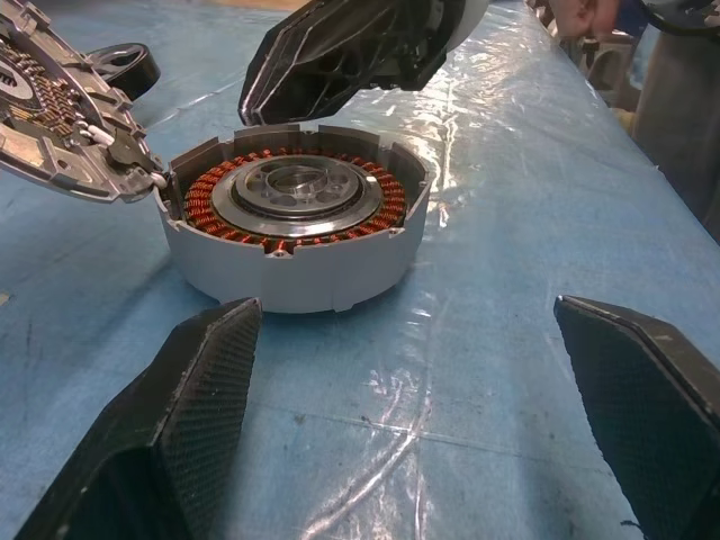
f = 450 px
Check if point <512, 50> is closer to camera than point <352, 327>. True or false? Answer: False
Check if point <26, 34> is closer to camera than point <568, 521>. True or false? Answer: False
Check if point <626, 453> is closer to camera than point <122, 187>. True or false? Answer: True
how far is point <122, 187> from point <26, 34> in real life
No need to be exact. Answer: Somewhere around 2 in.
